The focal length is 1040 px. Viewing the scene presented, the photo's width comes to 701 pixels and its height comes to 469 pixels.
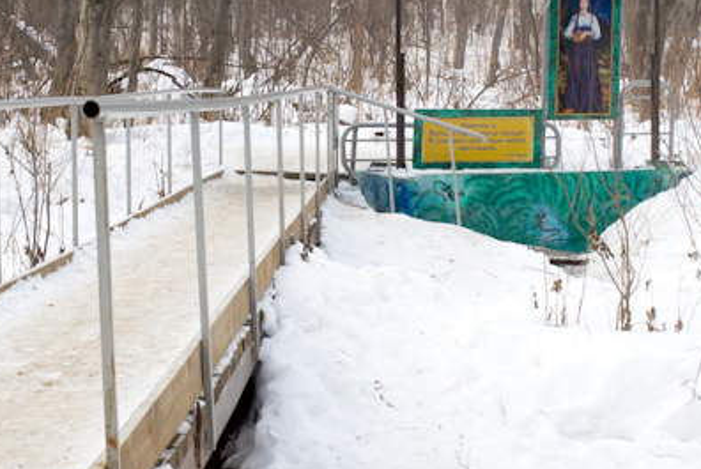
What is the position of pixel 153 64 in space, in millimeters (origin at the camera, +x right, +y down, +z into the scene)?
(-3439, -2960, 17786)

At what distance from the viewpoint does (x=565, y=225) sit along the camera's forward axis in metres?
9.73

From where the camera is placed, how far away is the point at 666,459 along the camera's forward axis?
4.32 m

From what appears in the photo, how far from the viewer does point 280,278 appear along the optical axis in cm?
609

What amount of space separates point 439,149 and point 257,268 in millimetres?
4401

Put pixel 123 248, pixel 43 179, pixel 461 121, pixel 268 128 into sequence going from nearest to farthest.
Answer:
pixel 123 248 < pixel 43 179 < pixel 461 121 < pixel 268 128

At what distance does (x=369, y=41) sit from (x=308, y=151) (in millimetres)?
5457

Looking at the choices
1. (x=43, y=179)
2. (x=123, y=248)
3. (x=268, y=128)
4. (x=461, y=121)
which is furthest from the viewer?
(x=268, y=128)

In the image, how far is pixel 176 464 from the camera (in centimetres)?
336

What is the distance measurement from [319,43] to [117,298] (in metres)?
9.50

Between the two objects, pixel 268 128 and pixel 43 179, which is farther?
pixel 268 128

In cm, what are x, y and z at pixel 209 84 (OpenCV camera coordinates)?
(-174, -186, 1264)

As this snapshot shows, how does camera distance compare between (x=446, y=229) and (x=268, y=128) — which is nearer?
(x=446, y=229)

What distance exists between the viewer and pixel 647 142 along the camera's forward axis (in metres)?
12.8

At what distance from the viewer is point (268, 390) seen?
4919mm

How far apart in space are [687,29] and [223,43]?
5.89m

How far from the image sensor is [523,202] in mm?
9603

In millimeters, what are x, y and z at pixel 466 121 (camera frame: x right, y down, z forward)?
(1046, -1041, 9561)

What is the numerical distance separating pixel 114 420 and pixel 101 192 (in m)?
0.57

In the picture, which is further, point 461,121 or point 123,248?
point 461,121

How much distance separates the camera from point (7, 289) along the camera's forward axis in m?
5.17

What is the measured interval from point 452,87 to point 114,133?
6963 mm

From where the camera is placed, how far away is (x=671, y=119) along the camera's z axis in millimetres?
9752
